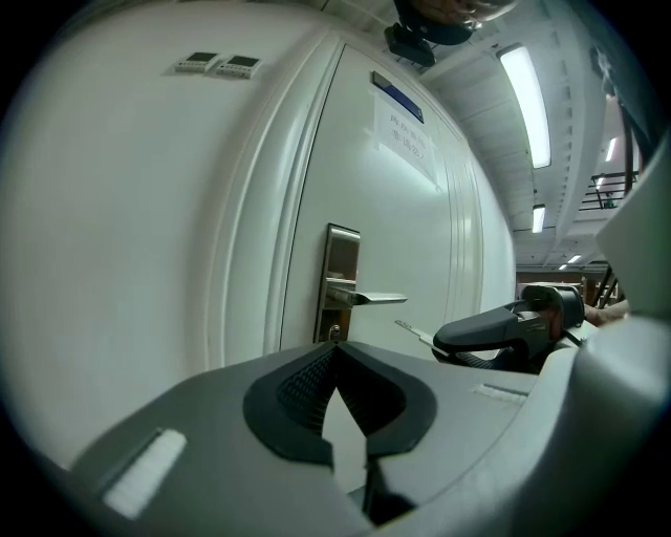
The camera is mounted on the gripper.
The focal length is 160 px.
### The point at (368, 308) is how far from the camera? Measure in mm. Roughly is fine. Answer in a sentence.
The picture puts the point at (368, 308) at a depth of 329 millimeters.

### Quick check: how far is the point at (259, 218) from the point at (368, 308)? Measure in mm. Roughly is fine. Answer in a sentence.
The point at (259, 218) and the point at (368, 308) sit about 269 millimeters from each other.

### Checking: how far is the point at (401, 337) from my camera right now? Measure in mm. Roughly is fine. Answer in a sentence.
The distance from the camera to the point at (401, 337) is 383 millimeters.

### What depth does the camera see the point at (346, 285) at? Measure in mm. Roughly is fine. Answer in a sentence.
In this image, the depth of the point at (346, 285) is roughly 288 millimeters.

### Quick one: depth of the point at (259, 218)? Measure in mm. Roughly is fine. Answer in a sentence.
In this image, the depth of the point at (259, 218) is roughly 214 millimeters.

